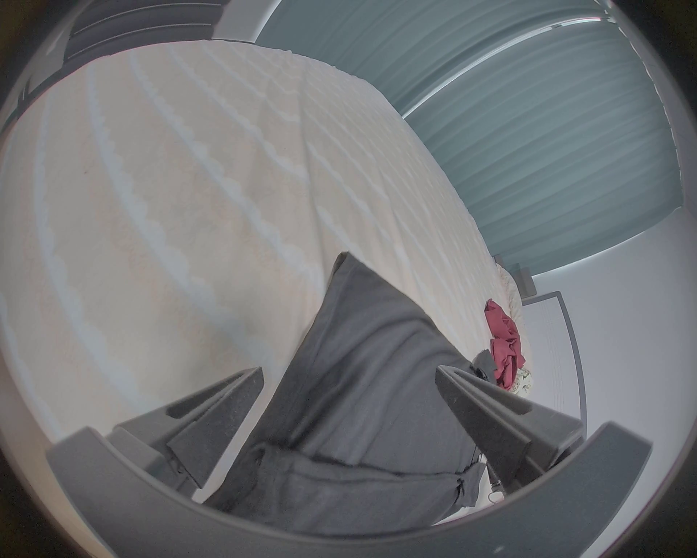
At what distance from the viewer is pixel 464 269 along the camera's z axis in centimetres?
52.8

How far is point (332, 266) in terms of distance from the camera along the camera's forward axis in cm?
19.5

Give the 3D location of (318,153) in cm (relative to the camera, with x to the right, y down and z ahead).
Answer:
(-4.2, -18.5, 24.7)

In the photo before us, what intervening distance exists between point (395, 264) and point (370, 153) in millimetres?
261

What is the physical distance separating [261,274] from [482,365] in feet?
1.69

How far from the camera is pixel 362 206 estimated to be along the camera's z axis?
0.27 metres

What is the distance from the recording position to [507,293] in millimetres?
1075

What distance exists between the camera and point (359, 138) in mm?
361

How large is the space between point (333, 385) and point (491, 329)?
675mm

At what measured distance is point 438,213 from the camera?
0.53 meters

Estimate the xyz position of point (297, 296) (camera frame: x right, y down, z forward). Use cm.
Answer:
(-4.3, 1.6, 15.9)

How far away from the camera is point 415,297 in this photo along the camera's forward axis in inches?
11.13

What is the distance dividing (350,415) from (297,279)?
0.431ft

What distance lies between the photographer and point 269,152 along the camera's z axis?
0.19 meters

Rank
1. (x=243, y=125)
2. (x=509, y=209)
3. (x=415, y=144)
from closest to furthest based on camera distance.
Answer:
1. (x=243, y=125)
2. (x=415, y=144)
3. (x=509, y=209)

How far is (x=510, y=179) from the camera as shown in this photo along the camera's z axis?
1.02 m

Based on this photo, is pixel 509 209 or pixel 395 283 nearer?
pixel 395 283

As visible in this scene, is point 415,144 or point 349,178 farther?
point 415,144

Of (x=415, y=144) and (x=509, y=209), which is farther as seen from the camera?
(x=509, y=209)

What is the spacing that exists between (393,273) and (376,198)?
0.14 meters

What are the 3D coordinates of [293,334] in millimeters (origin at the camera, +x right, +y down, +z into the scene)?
(-44, 45, 146)

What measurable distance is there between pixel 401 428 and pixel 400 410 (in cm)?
2.2

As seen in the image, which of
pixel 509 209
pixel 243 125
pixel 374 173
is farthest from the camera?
pixel 509 209
